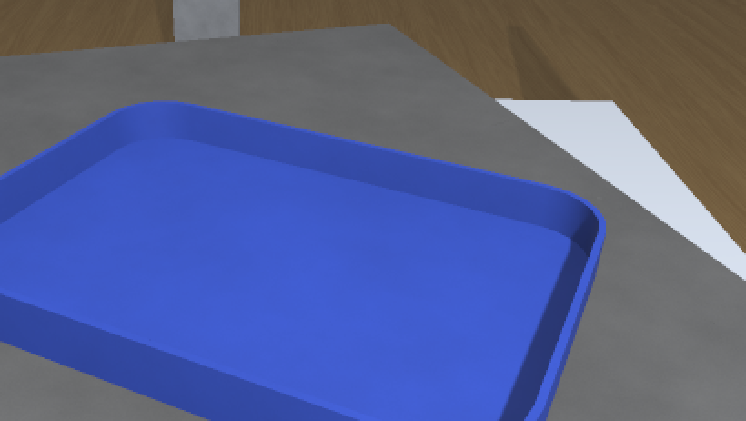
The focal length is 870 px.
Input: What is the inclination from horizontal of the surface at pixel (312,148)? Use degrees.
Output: 90
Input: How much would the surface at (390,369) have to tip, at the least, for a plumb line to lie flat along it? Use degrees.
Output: 90
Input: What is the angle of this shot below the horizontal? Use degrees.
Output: 29
